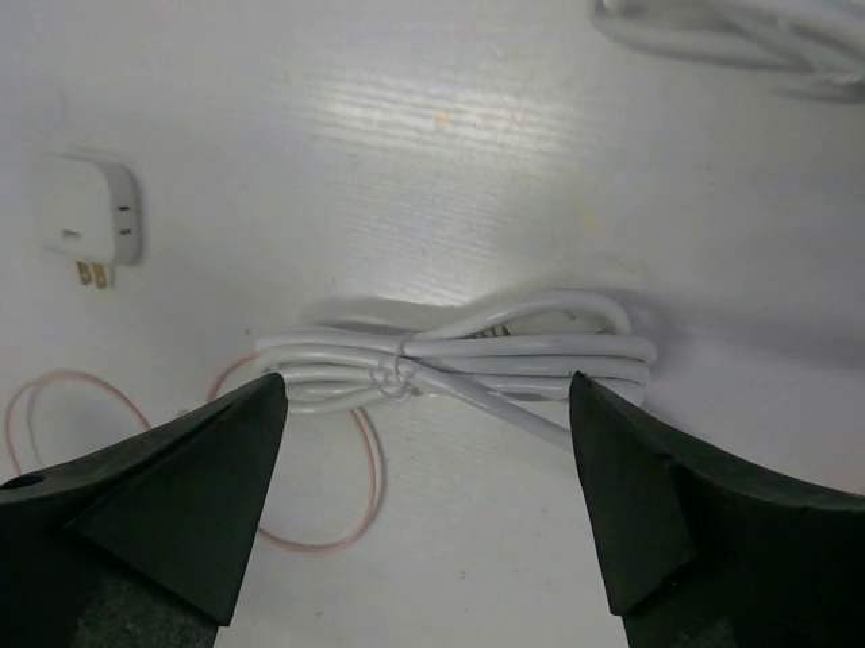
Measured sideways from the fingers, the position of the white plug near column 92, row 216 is 0.18 m left.
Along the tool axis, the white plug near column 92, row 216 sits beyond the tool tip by 0.14 m.
